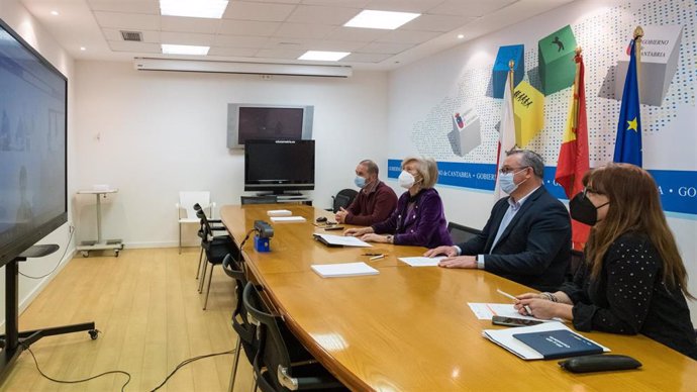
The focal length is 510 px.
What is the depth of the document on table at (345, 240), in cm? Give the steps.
Endpoints: (314, 238), (370, 245)
Physical span ≈ 37.5 cm
Span in pixels = √((370 − 314)² + (245 − 238)²) = 56 px
Distance = focal length × physical span / span in pixels = 510 × 37.5 / 56 = 341.5 cm
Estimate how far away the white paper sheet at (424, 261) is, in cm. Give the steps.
Endpoints: (398, 258), (445, 258)
Physical span ≈ 26.0 cm
Span in pixels = 445 − 398 = 47 px
Distance = focal length × physical span / span in pixels = 510 × 26.0 / 47 = 282.1 cm
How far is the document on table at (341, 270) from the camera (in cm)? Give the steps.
Endpoints: (313, 271), (373, 268)
Physical span ≈ 30.0 cm
Span in pixels = √((373 − 313)² + (271 − 268)²) = 60 px
Distance = focal length × physical span / span in pixels = 510 × 30.0 / 60 = 255.0 cm
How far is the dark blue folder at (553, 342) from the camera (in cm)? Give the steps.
Endpoints: (512, 335), (604, 351)
Physical span ≈ 28.1 cm
Span in pixels = √((604 − 512)² + (351 − 335)²) = 93 px
Distance = focal length × physical span / span in pixels = 510 × 28.1 / 93 = 154.1 cm
